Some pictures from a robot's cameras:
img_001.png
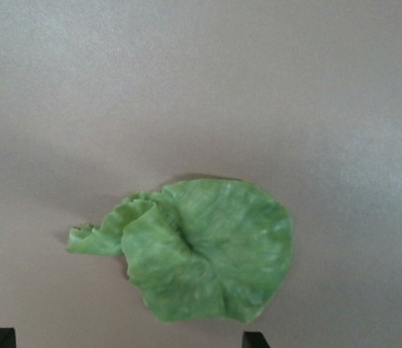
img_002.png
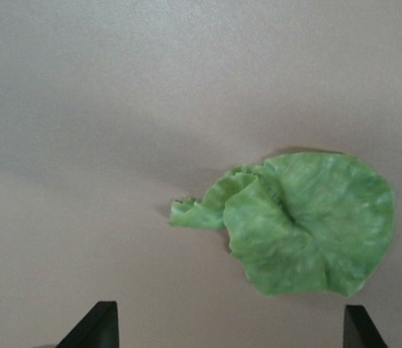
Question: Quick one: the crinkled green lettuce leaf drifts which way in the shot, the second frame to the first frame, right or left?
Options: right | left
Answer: left

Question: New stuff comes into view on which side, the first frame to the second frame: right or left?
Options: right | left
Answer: left

